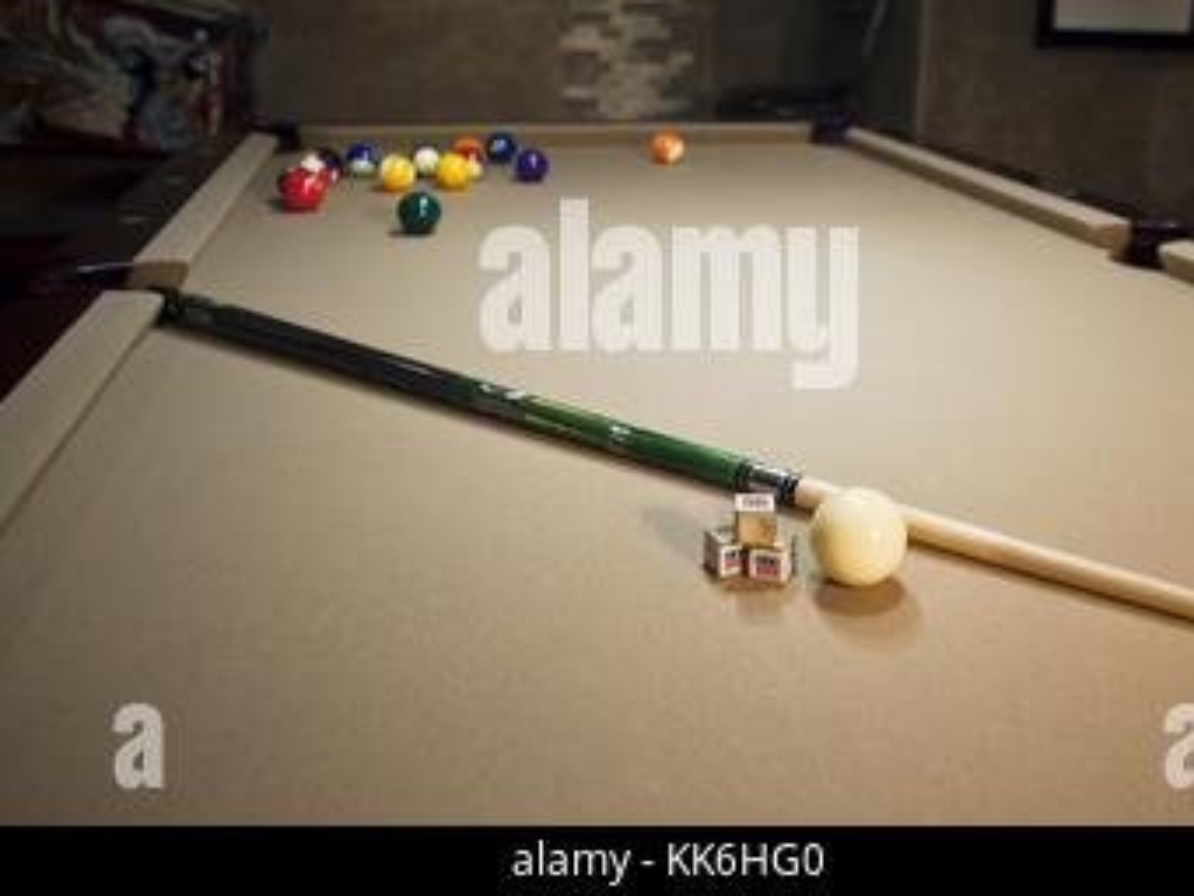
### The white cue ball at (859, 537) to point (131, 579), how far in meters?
0.427 m

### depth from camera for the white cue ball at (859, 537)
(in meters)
0.956 m

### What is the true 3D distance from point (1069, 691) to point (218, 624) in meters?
0.469 m

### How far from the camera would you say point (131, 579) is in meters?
0.953 m

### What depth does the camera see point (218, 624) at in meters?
0.912 m

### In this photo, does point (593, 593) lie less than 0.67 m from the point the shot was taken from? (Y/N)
N

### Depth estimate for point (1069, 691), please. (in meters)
0.872 m

